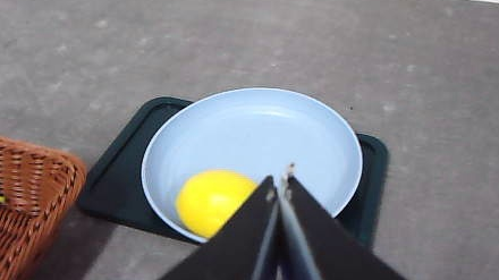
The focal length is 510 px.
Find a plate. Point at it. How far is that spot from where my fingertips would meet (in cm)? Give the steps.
Where the fingertips would meet: at (284, 212), depth ≈ 12.3 cm
Plate: at (261, 131), depth ≈ 52.0 cm
Forward = object depth - fingertip depth = 52.0 - 12.3 = 39.7 cm
Right of the fingertips ≈ -2.0 cm
Down from the fingertips ≈ 1.3 cm
Total distance = √(forward² + right² + down²) = √(39.7² + (-2.0)² + 1.3²) = 39.8 cm
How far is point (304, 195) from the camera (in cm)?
11.6
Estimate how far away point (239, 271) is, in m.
0.083
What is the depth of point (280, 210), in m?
0.110
